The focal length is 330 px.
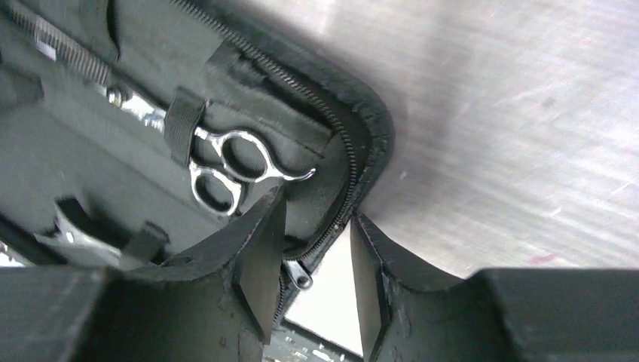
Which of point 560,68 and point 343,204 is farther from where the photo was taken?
point 343,204

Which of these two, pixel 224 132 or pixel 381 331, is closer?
pixel 381 331

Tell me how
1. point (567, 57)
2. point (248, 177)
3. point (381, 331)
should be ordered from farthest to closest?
point (248, 177)
point (567, 57)
point (381, 331)

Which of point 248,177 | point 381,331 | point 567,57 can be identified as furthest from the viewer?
point 248,177

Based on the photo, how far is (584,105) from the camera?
0.102 meters

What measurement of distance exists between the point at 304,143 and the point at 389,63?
0.045 m

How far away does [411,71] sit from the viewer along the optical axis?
114 mm

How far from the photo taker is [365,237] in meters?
0.108

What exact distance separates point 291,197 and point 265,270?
0.164 feet

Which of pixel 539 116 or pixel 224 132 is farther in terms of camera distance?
pixel 224 132

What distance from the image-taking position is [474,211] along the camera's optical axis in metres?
0.130

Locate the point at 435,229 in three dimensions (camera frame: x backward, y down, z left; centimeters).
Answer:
(-14.0, 2.0, -4.9)

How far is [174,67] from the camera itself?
0.141 m

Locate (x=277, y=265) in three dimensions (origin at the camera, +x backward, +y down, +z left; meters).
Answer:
(-0.134, 0.034, 0.018)

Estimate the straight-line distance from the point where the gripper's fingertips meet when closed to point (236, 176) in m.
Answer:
0.041

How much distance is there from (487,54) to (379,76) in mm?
36

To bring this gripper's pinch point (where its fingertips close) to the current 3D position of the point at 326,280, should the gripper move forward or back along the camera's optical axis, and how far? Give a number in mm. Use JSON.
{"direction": "forward", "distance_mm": 27}

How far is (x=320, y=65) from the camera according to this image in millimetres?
121

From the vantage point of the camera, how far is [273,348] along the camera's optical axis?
0.730 ft

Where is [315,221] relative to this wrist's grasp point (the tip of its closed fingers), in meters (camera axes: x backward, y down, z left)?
(0.000, 0.001, 0.000)

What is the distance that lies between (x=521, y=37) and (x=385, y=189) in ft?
0.233

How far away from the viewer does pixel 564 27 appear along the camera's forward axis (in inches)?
3.72

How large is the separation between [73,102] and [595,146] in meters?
0.232

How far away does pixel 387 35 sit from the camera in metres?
0.112

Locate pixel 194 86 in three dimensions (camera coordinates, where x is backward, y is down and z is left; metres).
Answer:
(-0.140, -0.041, 0.055)

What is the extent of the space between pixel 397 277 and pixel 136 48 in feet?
0.478

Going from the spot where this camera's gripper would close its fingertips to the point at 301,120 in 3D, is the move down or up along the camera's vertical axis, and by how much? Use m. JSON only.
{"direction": "up", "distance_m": 0.041}
